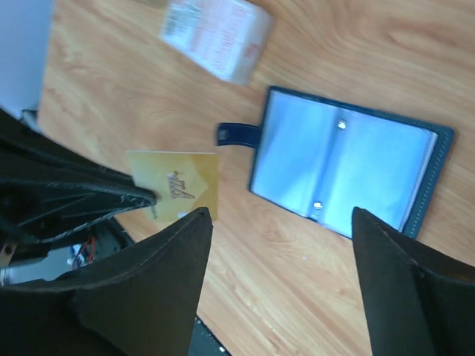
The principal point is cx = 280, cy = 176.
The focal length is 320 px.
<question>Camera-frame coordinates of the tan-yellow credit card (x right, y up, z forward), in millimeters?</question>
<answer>(-68, 1, 211)</answer>
